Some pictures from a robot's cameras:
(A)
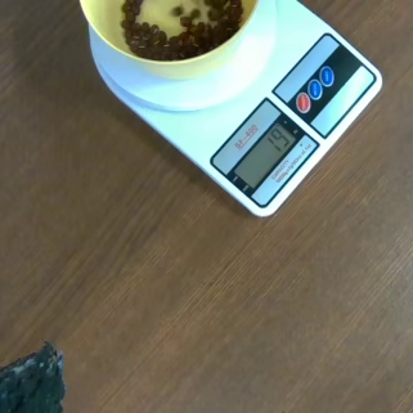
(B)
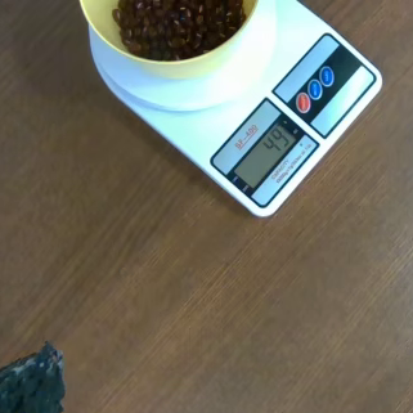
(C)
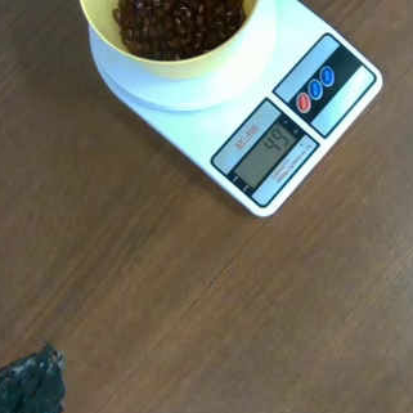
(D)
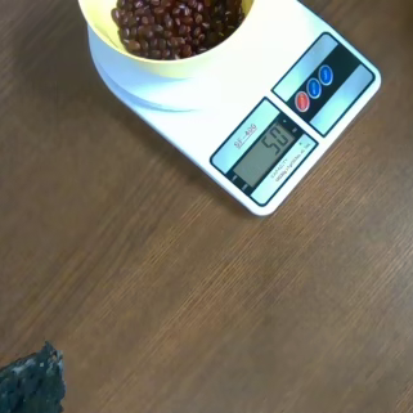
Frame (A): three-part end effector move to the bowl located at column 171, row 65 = Left by 0.06 m, up by 0.05 m, forward by 0.21 m.
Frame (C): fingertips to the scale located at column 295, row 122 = 0.26 m.
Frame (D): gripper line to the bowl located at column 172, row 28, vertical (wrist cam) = Up by 0.07 m.
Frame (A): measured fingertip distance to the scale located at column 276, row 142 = 0.25 m.
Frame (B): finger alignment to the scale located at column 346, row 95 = Right by 0.07 m, up by 0.02 m.
